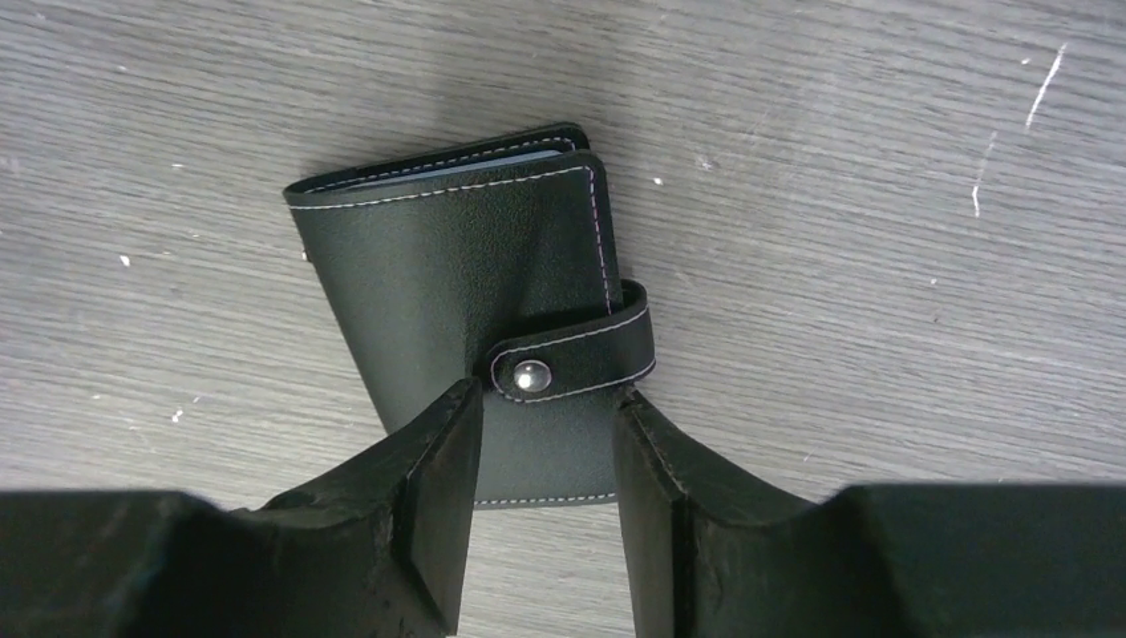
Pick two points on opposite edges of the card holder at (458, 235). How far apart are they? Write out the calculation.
True size ~ 10.3 cm
Opposite edges: (434, 153), (551, 504)
Apparent size = sqrt((551 - 434)**2 + (504 - 153)**2) = 370 px
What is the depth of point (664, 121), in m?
0.13
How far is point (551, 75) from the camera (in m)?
0.13
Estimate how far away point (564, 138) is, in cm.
13.1
